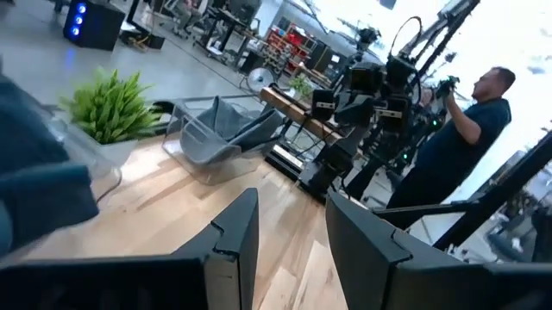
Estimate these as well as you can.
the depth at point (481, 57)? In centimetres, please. Roughly 408.5 centimetres from the viewpoint.
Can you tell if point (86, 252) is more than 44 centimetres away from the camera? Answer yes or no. no
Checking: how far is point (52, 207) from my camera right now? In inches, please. It's roughly 8.6 inches from the lens.
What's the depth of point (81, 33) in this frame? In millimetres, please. I'd estimate 3027 millimetres.
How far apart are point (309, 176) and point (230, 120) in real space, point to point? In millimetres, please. It's about 293 millimetres.
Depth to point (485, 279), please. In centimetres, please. I'd say 3.9 centimetres.
